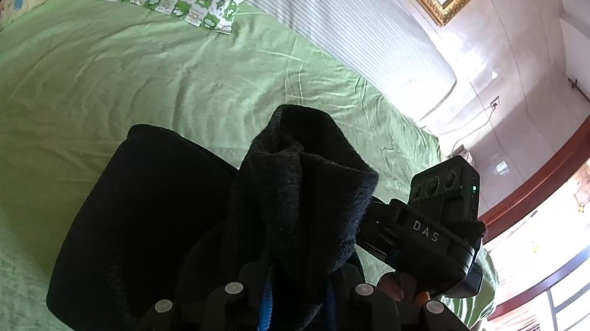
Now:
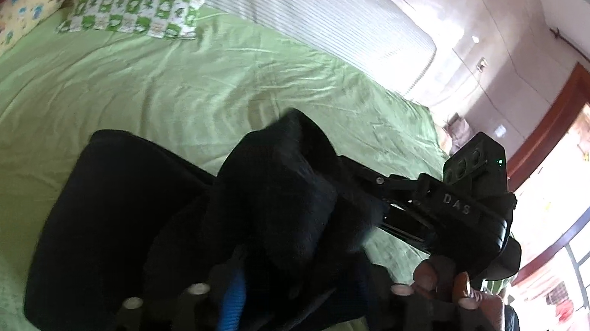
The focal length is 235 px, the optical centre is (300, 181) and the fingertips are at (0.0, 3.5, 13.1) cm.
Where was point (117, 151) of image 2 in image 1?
[158, 151]
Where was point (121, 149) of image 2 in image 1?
[165, 147]
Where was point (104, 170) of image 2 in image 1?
[144, 165]
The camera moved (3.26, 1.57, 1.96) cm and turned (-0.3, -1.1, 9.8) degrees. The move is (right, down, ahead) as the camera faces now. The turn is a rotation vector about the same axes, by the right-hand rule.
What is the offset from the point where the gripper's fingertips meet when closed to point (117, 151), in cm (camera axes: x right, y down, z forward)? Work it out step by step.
In image 1: (158, 151)
Lens distortion: too large to triangulate
Depth by eye ≈ 14.0 cm
Right of the camera ≈ -14.2 cm
Down from the camera ≈ -2.3 cm
Offset = (right, down, depth) - fingertips = (-14.2, -2.3, 14.0) - (0.0, 3.5, 13.1) = (-14.2, -5.8, 0.9) cm
If I closed now, would that point be between the fingertips? no
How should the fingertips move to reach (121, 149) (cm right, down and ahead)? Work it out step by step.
In image 1: (165, 147)
Lens distortion: too large to triangulate
Depth by eye ≈ 14.2 cm
Right of the camera ≈ -13.9 cm
Down from the camera ≈ -2.4 cm
Offset = (right, down, depth) - fingertips = (-13.9, -2.4, 14.2) - (0.0, 3.5, 13.1) = (-13.9, -5.9, 1.1) cm
If I closed now, would that point be between the fingertips? no
